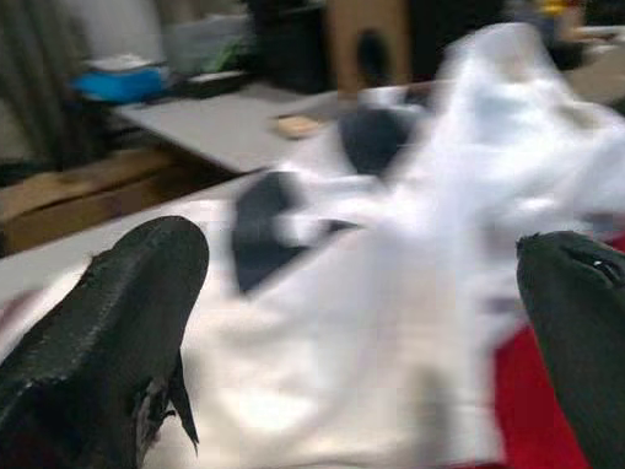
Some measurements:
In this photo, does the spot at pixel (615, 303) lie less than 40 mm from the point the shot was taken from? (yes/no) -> no
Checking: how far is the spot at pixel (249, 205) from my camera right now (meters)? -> 0.220 m
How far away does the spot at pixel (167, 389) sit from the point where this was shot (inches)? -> 3.4 in
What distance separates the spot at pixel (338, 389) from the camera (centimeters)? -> 16.4 cm
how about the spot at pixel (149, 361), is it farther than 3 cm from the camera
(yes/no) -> yes
